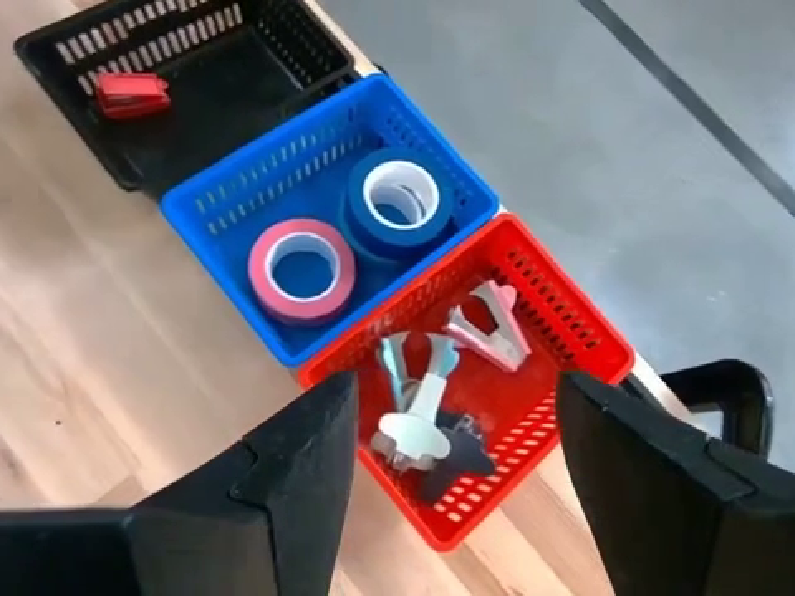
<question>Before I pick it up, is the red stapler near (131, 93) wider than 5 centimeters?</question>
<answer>no</answer>
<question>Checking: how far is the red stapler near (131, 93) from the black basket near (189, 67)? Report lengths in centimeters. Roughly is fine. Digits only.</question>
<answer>5</answer>
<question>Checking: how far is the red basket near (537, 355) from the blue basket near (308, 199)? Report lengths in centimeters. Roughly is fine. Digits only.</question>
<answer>18</answer>
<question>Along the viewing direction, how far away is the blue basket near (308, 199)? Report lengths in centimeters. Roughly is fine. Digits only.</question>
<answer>34</answer>
